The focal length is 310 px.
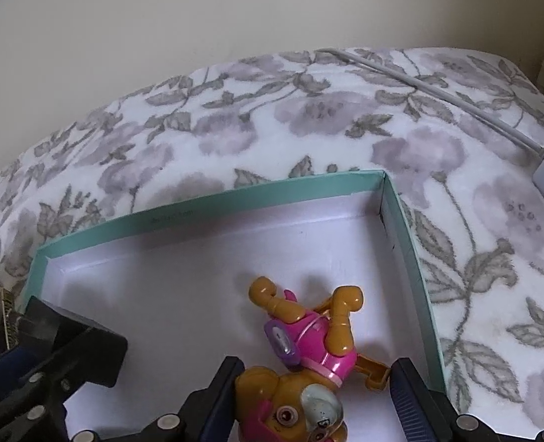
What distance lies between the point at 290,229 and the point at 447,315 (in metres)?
0.093

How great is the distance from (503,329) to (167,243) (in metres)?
0.193

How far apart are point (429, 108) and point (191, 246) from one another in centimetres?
20.4

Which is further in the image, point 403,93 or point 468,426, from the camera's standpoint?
point 403,93

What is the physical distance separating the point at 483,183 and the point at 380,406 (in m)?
0.152

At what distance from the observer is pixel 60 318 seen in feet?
0.357

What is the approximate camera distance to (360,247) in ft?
0.499

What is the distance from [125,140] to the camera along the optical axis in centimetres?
26.5

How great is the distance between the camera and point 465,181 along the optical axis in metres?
0.167

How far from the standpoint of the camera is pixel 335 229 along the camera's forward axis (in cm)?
16.1

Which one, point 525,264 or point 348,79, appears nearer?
point 525,264

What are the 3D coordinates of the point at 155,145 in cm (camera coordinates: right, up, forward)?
(-10.0, 6.7, 24.5)

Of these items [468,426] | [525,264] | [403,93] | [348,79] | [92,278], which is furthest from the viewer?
[348,79]

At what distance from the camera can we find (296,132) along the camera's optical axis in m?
0.215

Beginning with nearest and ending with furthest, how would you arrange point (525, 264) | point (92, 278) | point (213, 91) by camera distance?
point (525, 264), point (92, 278), point (213, 91)

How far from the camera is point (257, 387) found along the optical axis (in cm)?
9.0

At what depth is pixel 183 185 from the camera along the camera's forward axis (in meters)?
0.208

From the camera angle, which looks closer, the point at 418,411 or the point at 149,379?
the point at 418,411

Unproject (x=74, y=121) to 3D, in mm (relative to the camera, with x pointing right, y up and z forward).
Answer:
(-271, 149, 343)

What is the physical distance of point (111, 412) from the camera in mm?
127

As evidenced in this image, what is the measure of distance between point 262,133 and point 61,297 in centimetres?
18.8

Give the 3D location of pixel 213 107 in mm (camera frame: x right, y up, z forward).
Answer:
(-54, 103, 258)

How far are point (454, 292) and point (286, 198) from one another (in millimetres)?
98
